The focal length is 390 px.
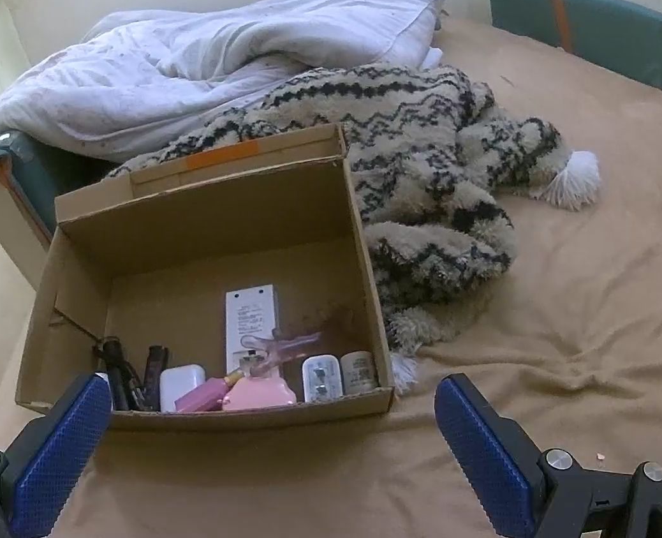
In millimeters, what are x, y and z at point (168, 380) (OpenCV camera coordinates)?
(-138, 97, 310)

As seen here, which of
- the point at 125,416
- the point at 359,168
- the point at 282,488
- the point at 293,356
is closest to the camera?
the point at 125,416

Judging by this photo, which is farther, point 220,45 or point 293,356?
point 220,45

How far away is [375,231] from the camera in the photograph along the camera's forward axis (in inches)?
13.75

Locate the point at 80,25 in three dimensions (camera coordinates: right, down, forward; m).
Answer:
(-1.085, -1.113, 1.247)

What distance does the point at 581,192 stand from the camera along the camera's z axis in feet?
1.314

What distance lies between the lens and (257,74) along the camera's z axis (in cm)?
70.6

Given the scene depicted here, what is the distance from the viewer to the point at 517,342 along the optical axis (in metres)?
0.306

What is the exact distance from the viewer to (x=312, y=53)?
2.282ft

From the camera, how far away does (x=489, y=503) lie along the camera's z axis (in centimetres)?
7.4

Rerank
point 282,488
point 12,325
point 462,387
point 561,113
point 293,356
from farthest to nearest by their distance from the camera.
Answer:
point 12,325
point 561,113
point 293,356
point 282,488
point 462,387

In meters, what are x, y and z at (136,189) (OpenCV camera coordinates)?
(-0.263, -0.109, 0.483)

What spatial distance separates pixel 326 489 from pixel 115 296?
0.990ft

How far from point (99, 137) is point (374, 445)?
640 millimetres

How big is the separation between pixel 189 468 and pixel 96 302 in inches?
8.20

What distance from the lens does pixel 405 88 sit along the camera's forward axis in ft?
1.671

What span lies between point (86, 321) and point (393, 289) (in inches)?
11.83

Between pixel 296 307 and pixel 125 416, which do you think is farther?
pixel 296 307

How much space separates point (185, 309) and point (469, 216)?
281 millimetres

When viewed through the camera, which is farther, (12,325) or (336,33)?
(12,325)

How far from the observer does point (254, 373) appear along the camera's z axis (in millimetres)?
291

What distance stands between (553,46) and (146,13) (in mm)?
1536

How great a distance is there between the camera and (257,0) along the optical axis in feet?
4.561
